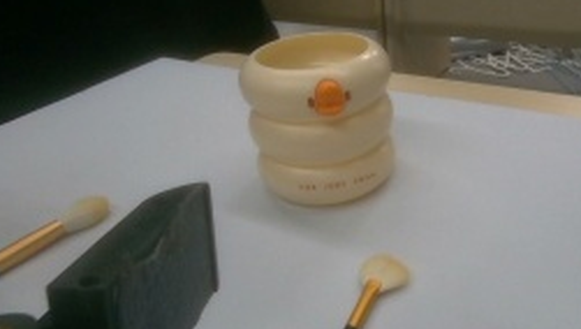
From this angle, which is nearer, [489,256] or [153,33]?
[489,256]

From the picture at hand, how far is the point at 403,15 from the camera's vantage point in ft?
5.768

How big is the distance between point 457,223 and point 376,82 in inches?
4.11

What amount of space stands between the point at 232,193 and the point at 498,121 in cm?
23.5

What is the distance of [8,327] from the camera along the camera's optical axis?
6.9 cm

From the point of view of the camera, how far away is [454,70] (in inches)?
90.63

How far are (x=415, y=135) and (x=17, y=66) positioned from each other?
0.456m

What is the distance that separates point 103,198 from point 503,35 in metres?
1.549

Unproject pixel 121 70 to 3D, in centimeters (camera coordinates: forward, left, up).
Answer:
(68.6, 21.4, 12.1)

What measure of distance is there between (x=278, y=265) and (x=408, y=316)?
88mm

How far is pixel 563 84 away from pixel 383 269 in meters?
2.108

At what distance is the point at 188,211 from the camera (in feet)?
0.302

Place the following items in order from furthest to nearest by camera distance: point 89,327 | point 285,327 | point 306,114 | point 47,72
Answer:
point 47,72 → point 306,114 → point 285,327 → point 89,327

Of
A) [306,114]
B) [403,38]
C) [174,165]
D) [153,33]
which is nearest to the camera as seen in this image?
[306,114]

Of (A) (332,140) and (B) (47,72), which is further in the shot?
(B) (47,72)

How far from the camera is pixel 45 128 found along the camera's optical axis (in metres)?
0.544

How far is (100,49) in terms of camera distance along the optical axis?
0.680 m

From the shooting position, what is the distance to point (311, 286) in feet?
0.945

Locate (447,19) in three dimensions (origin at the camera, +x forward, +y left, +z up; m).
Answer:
(1.680, -0.542, 0.498)

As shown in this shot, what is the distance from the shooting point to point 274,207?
36.3cm

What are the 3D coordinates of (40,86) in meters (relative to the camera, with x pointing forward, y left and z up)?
(0.628, 0.286, 0.090)

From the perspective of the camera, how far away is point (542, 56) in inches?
91.09

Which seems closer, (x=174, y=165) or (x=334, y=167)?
(x=334, y=167)
